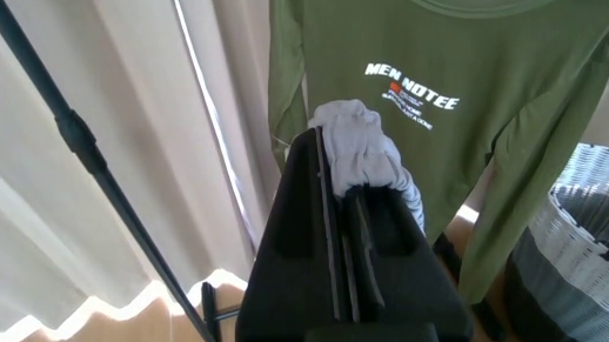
Which is at less depth: point (233, 57) or point (216, 262)?
=> Point (233, 57).
Which is at less depth: point (168, 21) or point (459, 247)?
=> Point (168, 21).
Which is at less depth: point (599, 142) or point (388, 54)?
=> Point (388, 54).
If I'm looking through this camera, how far away is point (51, 270)? Round it.
=> 107cm.
I want to know how far point (168, 21) is from point (51, 270). Round it.
=> 86cm.
